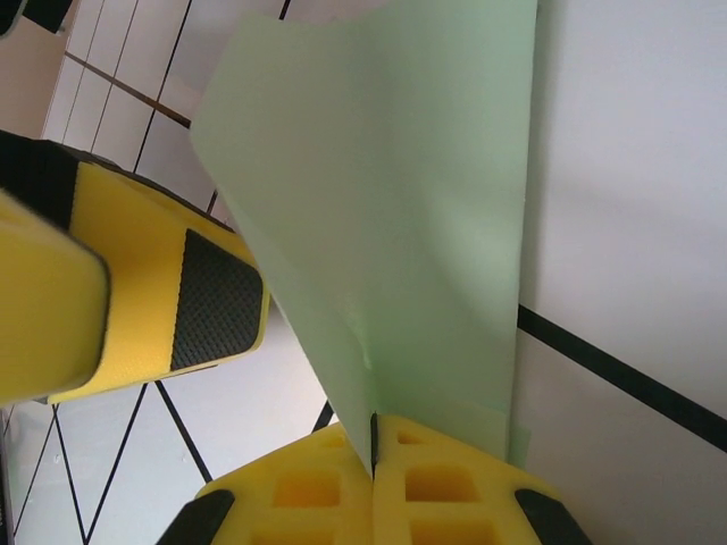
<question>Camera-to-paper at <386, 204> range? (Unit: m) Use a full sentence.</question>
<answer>From the viewpoint of this photo, the paper at <386, 204> is 0.111 m away.</answer>
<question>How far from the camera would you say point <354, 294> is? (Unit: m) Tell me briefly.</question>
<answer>Point <354, 294> sits 0.115 m from the camera.</answer>
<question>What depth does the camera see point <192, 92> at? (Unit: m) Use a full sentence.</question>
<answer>From where the picture was taken, point <192, 92> is about 0.209 m away.</answer>
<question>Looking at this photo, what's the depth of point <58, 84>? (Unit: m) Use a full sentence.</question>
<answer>In this image, the depth of point <58, 84> is roughly 0.442 m.</answer>
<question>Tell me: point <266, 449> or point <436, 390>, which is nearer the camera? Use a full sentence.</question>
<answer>Comparing point <266, 449> with point <436, 390>, the nearer to the camera is point <436, 390>.</answer>
